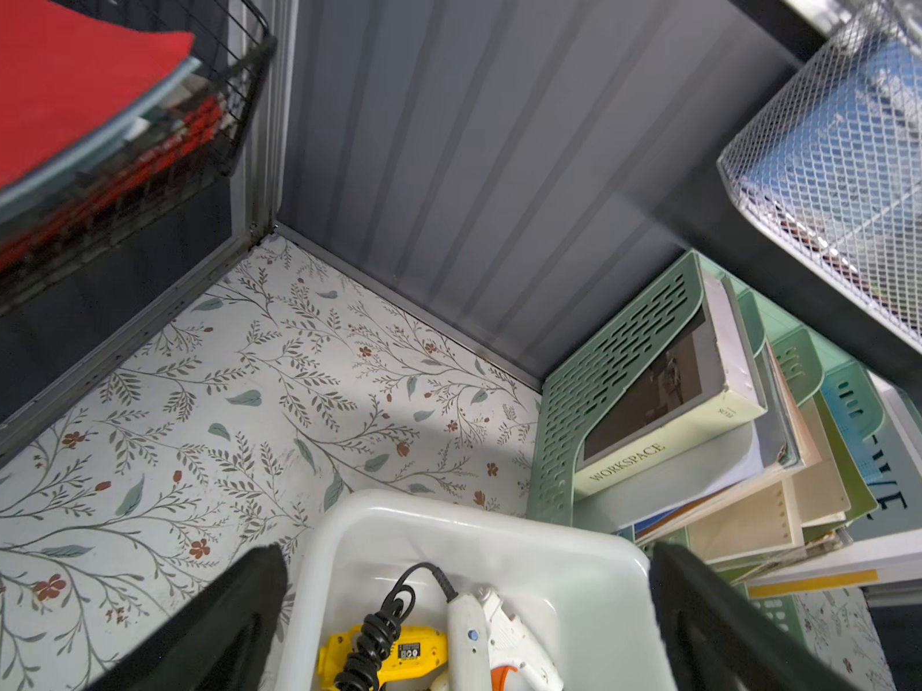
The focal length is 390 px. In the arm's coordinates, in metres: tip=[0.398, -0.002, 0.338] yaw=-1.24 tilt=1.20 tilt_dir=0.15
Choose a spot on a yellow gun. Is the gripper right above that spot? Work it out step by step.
Yellow gun: pixel (418, 656)
Spot straight below the gripper: (323, 639)
Offset right in the image ≈ 0.094 m
Offset up in the image ≈ -0.003 m
Image right, in the arm's axes = (cos(yaw), sin(yaw)) = (cos(-1.24), sin(-1.24)) = (0.325, -0.946)
Image up, in the arm's axes = (-sin(yaw), cos(yaw)) = (0.946, 0.325)
Move = offset right × image right + offset up × image up = 0.094 × (0.325, -0.946) + (-0.003) × (0.946, 0.325) = (0.028, -0.090) m
Target = tip + move = (0.398, -0.002) + (0.028, -0.090) = (0.426, -0.092) m
Distance to move = √(0.028² + (-0.090)²) = 0.094 m
Lined up (within 0.02 m)? 0.094 ≥ 0.02, so no
